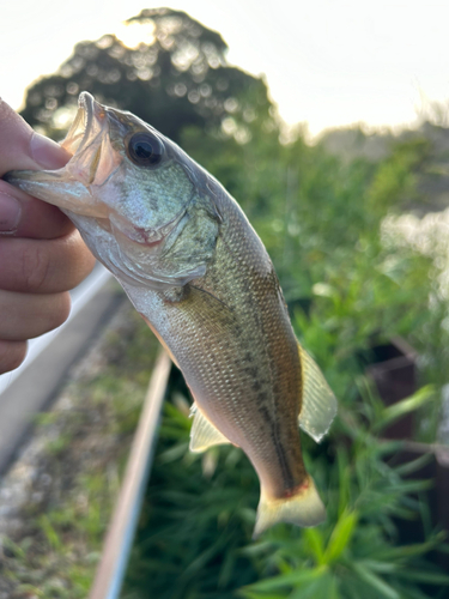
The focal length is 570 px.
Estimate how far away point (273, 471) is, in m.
0.211
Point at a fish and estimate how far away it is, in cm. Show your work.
Position in the image: (199, 294)
Endpoints: (80, 96), (325, 516)
Size in the image = √((325 - 80)² + (516 - 96)²) = 486 px
Physical size ≈ 16.0 cm
Depth = focal length · physical size / size in the image = 570 · 16.0 / 486 = 18.8 cm
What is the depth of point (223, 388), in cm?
19.1
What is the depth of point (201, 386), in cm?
18.9
